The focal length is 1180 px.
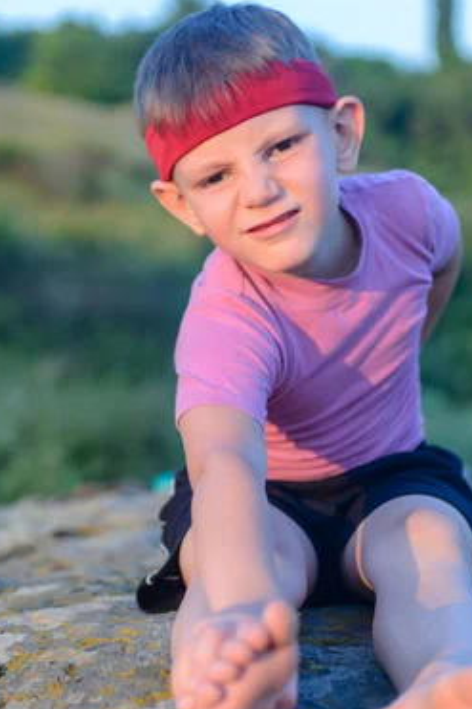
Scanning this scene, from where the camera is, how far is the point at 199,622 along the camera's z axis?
165cm

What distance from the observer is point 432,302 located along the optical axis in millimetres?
3077

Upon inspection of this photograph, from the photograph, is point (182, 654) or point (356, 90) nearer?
point (182, 654)

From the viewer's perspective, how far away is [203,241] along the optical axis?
13.8m

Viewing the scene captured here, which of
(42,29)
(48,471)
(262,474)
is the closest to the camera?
(262,474)

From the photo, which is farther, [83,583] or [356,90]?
[356,90]

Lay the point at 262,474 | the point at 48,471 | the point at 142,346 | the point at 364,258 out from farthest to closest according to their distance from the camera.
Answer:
1. the point at 142,346
2. the point at 48,471
3. the point at 364,258
4. the point at 262,474

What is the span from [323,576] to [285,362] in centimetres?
46

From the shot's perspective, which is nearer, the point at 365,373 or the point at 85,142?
the point at 365,373

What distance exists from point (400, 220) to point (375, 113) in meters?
24.0

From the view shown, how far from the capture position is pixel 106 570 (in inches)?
126

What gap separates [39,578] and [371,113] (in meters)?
23.3

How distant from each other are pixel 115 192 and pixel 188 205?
13.5 m

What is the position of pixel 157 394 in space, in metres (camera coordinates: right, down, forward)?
(-0.57, 0.29, 8.54)

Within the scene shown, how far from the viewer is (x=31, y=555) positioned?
11.9ft

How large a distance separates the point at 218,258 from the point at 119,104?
20765 mm

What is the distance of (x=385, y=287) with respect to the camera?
2.54 metres

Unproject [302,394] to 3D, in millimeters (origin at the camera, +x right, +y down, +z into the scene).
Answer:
(141, 85, 2479)

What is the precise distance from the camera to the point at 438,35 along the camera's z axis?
106 ft

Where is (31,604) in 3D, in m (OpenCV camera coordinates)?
(-0.46, 0.57, 2.67)

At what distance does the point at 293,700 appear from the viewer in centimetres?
167

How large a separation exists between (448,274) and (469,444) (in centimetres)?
374

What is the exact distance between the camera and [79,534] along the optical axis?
389 cm
